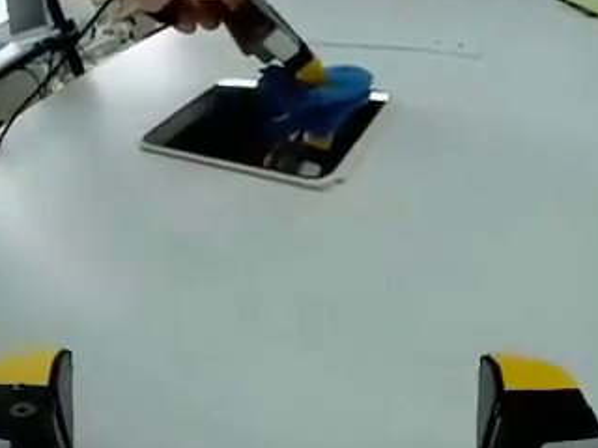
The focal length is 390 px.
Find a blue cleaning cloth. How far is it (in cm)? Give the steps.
Pixel: (298, 107)
Endpoints: (262, 103), (365, 101)
Size in the image = √((365 − 262)² + (103 − 101)²) = 103 px
Real size ≈ 10.3 cm
Distance = focal length × real size / size in the image = 390 × 10.3 / 103 = 39.0 cm
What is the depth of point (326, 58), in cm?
51.7
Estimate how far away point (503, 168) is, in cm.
26.2
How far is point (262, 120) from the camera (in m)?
0.398
